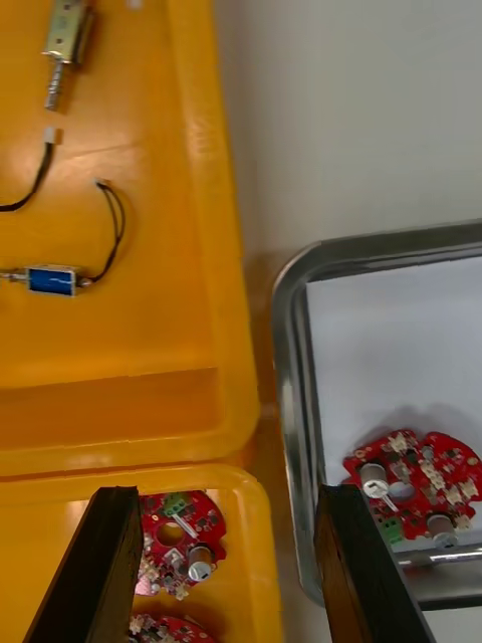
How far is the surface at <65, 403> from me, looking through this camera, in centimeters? The surface at <65, 403> sits about 23.5 cm away.
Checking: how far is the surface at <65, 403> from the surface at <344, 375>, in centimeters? approx 17.2 cm
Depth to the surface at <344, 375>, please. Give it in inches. The camera is 9.8 in from the surface at <344, 375>.
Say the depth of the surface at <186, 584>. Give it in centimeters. Maybe 28.5 cm.
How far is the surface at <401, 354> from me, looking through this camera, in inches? About 9.7 in from the camera.
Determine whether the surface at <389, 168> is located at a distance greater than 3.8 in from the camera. yes
